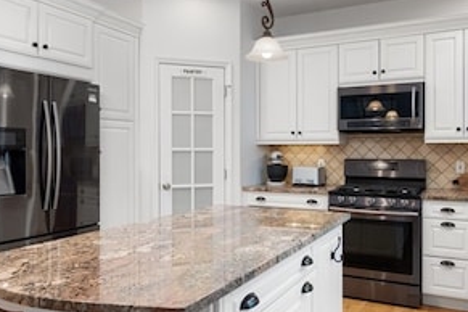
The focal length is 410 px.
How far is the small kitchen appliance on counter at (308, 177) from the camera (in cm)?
414.8
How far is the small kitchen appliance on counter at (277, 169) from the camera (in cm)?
431.6
